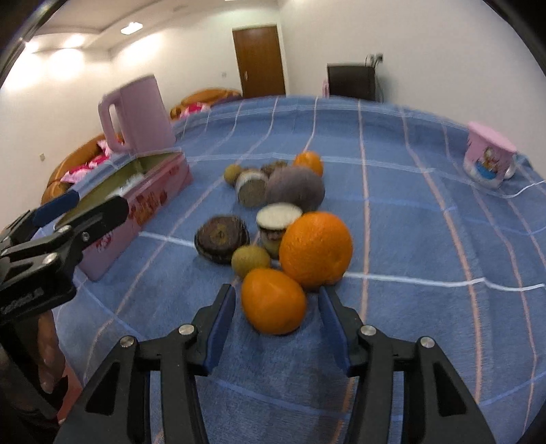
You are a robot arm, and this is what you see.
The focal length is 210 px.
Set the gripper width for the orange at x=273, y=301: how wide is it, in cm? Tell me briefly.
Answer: About 3.4 centimetres.
